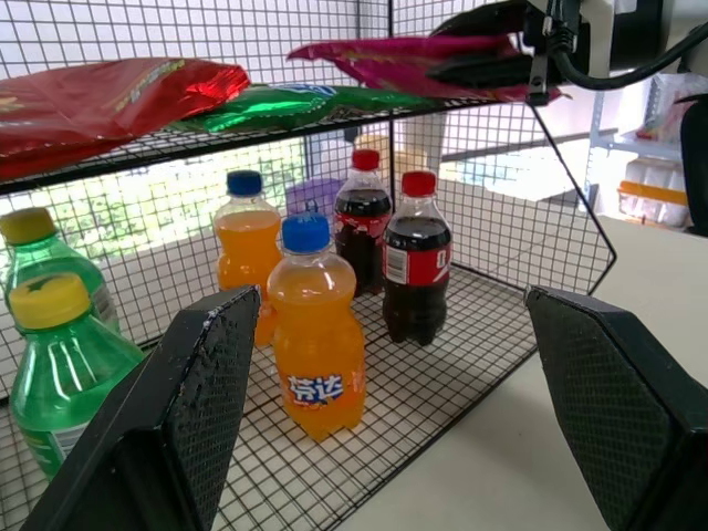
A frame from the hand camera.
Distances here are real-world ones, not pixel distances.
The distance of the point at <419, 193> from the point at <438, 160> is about 19.6 inches.
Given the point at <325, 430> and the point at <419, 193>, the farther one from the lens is the point at <419, 193>.
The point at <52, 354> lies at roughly 7.8 inches from the camera.
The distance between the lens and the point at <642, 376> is 2.5 inches.
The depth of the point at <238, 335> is 3.4 inches.
